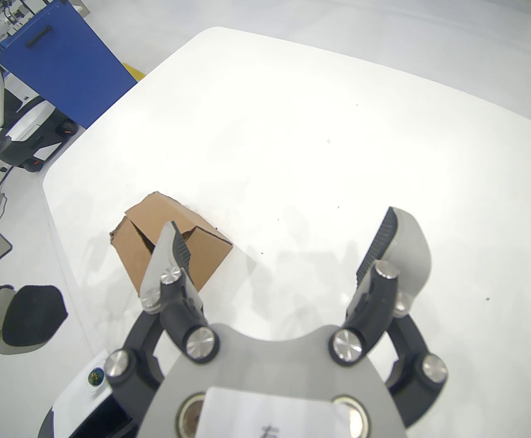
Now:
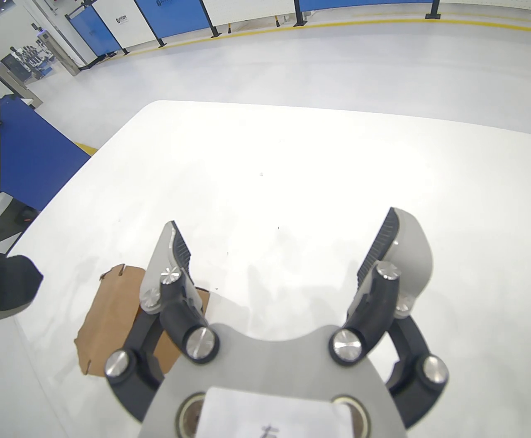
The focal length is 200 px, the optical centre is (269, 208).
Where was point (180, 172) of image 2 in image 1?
[238, 117]
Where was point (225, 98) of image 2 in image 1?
[284, 35]
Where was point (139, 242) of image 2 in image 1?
[187, 184]
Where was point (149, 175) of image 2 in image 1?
[203, 113]
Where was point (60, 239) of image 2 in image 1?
[108, 162]
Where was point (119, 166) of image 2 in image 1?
[172, 96]
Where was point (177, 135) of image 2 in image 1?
[238, 71]
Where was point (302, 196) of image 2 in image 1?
[376, 177]
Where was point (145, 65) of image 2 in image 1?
out of view
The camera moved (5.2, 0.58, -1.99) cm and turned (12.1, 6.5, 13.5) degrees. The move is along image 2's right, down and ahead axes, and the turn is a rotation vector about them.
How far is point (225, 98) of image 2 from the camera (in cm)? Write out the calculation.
Match in image 1: (284, 35)
Lens distortion: too large to triangulate
Estimated depth ~ 199.1 cm
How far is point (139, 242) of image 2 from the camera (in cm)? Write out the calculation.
Match in image 1: (187, 184)
Lens distortion: too large to triangulate
Estimated depth ~ 32.1 cm
